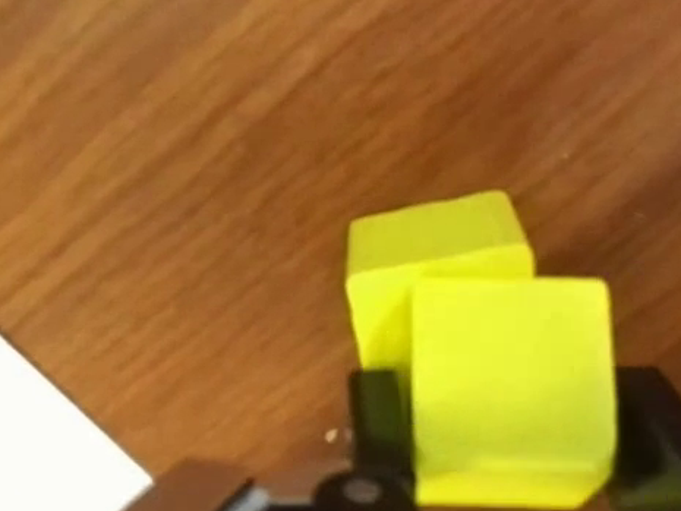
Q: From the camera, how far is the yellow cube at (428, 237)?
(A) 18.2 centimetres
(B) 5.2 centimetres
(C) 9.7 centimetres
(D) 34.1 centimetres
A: (A) 18.2 centimetres
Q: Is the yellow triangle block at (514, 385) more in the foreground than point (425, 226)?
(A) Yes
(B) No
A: (A) Yes
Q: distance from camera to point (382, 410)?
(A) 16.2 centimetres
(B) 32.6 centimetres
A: (A) 16.2 centimetres
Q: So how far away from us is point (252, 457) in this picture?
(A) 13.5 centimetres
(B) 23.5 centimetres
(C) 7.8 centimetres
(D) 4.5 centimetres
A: (A) 13.5 centimetres
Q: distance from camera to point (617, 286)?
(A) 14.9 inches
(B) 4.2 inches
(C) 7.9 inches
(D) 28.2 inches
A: (C) 7.9 inches
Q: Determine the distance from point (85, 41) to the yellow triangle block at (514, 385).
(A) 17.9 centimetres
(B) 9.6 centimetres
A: (B) 9.6 centimetres
